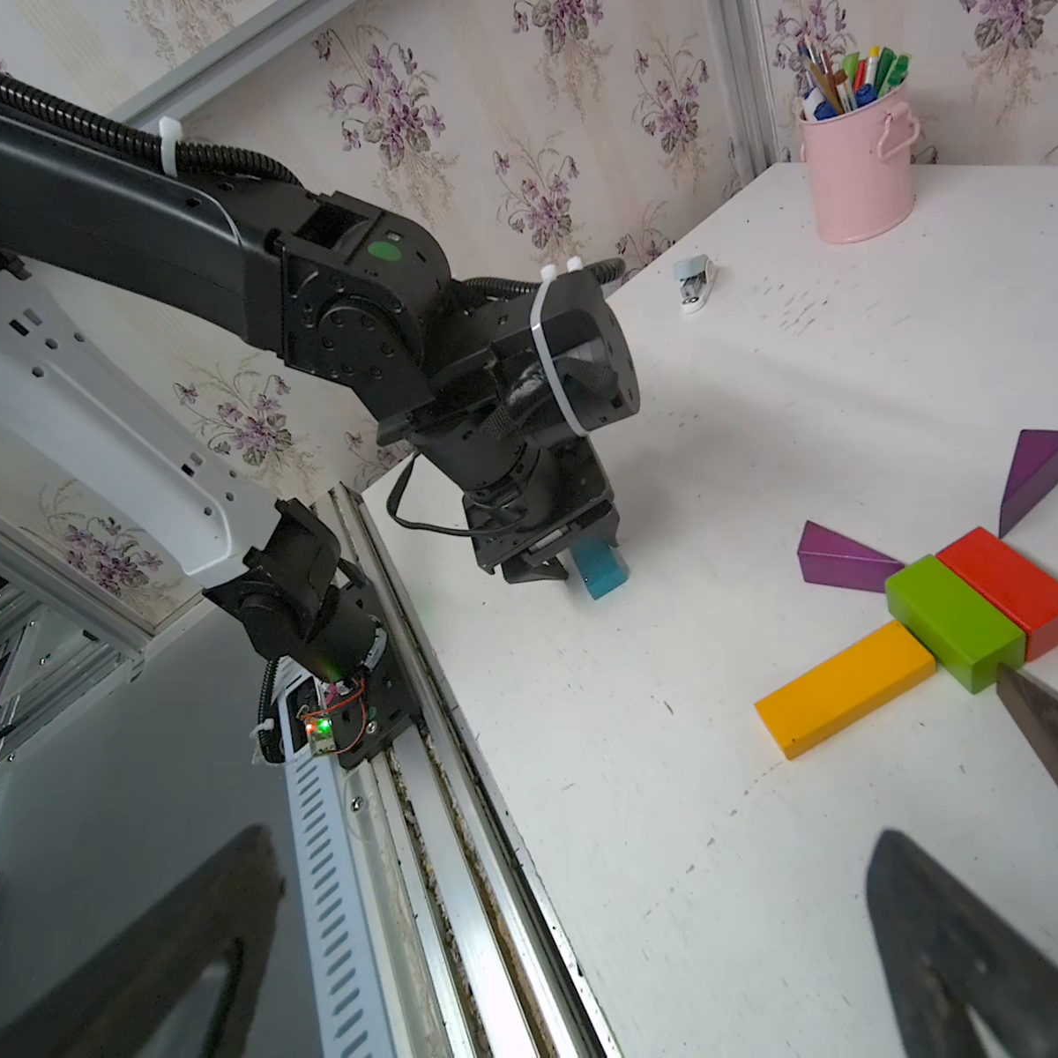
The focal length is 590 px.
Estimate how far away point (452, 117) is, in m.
0.659
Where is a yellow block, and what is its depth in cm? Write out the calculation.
Pixel: (883, 663)
Endpoints: (771, 733), (920, 643)
Span in pixels = √((920 - 771)² + (733 - 643)²) = 174 px
Physical span ≈ 9.2 cm
Distance from the camera = focal length · physical span / span in pixels = 590 · 9.2 / 174 = 31.2 cm
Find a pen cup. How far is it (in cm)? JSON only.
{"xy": [854, 145], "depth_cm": 55.6}
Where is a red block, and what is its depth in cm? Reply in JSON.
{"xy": [995, 570], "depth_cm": 31.1}
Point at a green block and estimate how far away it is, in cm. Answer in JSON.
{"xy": [954, 622], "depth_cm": 30.4}
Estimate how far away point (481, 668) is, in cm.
45.8
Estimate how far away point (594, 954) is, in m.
0.303
